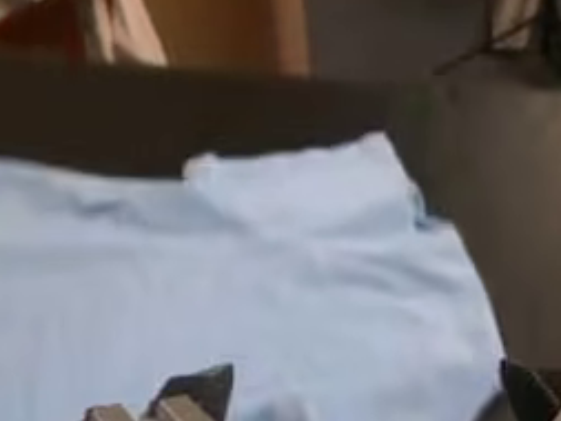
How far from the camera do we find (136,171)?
587 mm

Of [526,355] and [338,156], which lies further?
[338,156]

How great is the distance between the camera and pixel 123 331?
43.0cm

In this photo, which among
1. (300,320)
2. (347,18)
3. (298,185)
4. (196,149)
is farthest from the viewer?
(347,18)

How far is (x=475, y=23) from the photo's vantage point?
2.891 meters

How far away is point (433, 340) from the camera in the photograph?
0.401 metres

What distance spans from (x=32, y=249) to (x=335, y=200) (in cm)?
21.0

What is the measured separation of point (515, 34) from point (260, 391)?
2.405 m

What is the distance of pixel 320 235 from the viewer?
482 millimetres

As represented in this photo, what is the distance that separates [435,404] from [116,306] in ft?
0.663

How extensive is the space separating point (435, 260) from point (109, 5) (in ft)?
3.615

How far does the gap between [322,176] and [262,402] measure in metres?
0.209

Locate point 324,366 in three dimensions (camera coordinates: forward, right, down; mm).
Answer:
(392, 25, 84)

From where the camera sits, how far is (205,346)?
41.1 cm

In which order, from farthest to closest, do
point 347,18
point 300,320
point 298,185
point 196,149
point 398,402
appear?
point 347,18 > point 196,149 > point 298,185 > point 300,320 > point 398,402

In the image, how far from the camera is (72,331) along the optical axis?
0.436 metres

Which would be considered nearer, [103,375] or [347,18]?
[103,375]

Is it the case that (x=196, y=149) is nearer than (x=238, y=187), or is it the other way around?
(x=238, y=187)

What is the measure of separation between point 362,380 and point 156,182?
0.816 feet

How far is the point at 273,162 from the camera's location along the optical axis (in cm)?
56.1

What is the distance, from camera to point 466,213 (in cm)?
50.4

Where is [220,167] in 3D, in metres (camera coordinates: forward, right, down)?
(0.555, -0.044, -0.033)

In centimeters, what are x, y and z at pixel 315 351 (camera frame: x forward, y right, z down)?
(40.3, 2.0, 7.8)
